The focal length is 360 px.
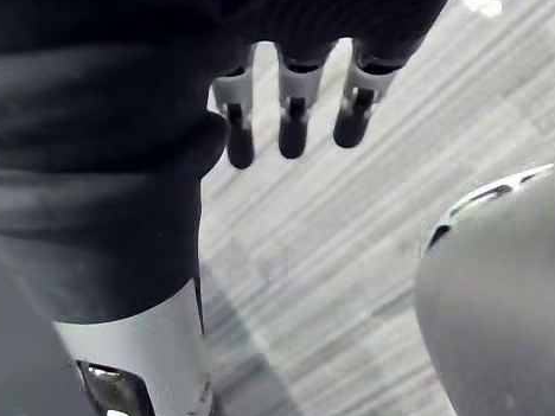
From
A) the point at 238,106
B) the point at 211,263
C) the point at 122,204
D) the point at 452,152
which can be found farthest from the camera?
the point at 211,263

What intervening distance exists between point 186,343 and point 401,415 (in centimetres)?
62.1

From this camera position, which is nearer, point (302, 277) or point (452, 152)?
point (452, 152)

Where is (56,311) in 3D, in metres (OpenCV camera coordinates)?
(-0.039, 0.018, 0.063)

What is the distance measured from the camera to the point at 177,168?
59mm

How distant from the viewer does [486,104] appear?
54.2 cm

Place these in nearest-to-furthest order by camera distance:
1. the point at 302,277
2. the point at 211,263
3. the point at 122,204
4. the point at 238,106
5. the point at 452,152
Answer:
the point at 122,204
the point at 238,106
the point at 452,152
the point at 302,277
the point at 211,263

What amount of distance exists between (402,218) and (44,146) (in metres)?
0.591

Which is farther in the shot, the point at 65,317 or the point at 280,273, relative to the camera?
the point at 280,273

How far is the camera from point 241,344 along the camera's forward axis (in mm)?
718

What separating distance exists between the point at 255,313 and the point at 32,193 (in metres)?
0.690

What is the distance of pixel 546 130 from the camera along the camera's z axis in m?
0.506

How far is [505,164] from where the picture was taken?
52.7 centimetres

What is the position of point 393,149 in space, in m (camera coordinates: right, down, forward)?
(0.193, -0.098, 0.603)

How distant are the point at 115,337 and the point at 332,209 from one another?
0.595 meters

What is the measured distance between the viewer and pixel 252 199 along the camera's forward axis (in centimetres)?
72.8

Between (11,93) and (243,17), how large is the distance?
3.7 cm

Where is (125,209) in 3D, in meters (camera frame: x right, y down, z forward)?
(-0.023, 0.000, 0.055)

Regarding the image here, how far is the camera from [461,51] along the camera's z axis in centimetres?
56.3

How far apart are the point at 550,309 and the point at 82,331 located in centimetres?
15.7

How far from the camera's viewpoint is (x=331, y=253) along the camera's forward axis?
64.2 cm

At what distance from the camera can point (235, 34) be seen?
61 mm

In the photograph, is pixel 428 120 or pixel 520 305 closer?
pixel 520 305
